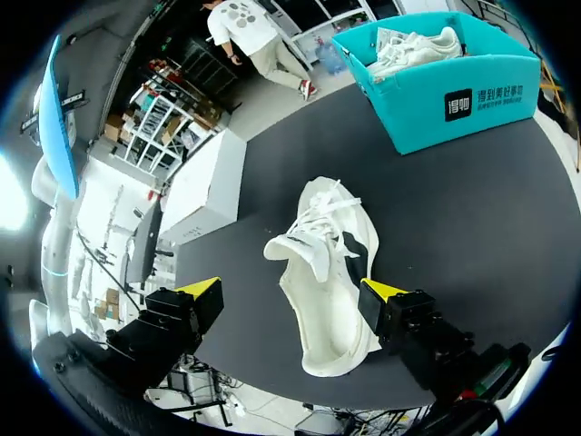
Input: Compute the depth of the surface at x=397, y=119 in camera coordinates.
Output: About 21.4 cm.
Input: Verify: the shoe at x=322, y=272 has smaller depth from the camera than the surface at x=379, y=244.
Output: Yes.
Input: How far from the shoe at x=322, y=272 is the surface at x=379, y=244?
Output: About 14.1 cm.
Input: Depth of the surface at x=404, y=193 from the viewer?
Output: About 26.2 cm.
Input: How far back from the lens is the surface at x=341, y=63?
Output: About 162.3 cm.
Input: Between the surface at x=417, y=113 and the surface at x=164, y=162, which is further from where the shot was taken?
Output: The surface at x=164, y=162.
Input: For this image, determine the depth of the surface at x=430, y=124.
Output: About 21.0 cm.
